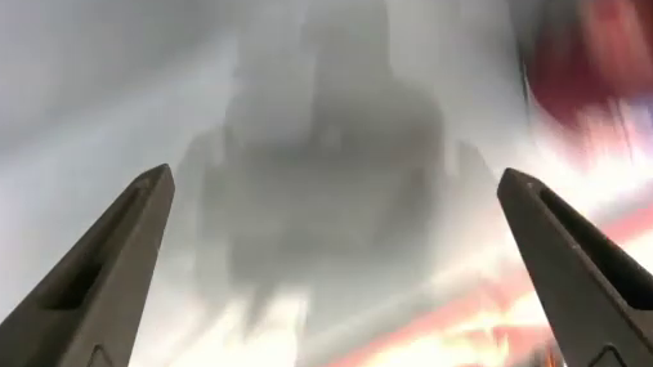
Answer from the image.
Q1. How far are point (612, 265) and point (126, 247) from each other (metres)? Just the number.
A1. 0.103

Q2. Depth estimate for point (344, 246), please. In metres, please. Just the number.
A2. 0.161

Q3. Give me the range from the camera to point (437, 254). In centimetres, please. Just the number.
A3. 15.9

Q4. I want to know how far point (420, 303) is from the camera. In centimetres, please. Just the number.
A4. 15.7

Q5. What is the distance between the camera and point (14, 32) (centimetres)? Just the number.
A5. 18.1

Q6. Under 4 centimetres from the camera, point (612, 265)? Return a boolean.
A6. False

